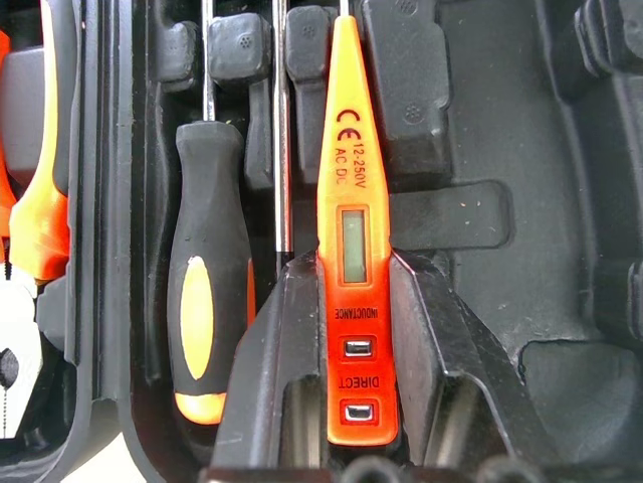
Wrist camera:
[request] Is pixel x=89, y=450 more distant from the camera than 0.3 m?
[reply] nope
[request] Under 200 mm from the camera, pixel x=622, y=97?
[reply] yep
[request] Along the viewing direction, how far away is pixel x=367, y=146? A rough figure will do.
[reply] 9 cm
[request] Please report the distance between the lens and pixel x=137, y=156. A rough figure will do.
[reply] 12 cm
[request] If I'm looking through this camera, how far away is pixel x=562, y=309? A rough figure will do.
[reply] 11 cm
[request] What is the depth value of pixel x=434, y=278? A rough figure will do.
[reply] 8 cm
